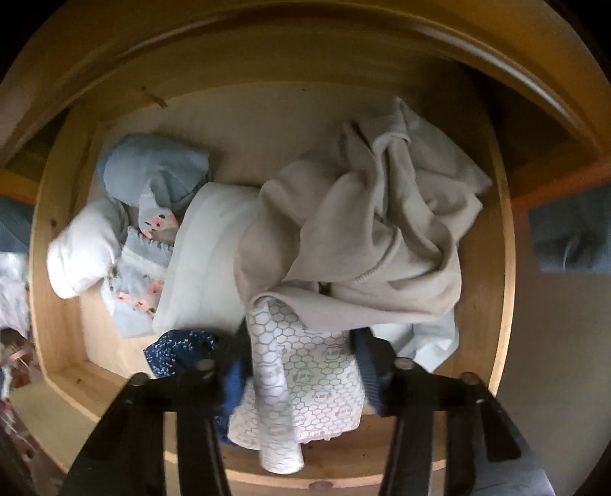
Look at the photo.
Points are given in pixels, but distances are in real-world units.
From the point at [277, 134] to the point at [314, 420] it is 20 cm.
The depth at the point at [314, 420] is 10 cm.
The depth of the point at [342, 358] is 10 cm.
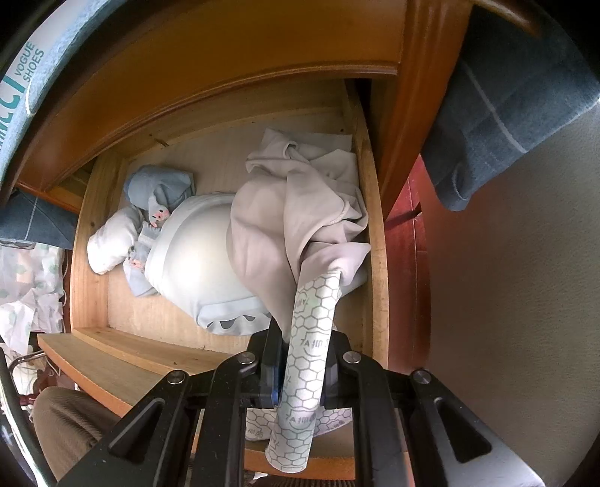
From the point at [458, 183] to the point at [209, 344] it is 29 cm.
The depth at the point at [209, 344] is 23 cm.
The depth of the point at [197, 314] is 18 cm.
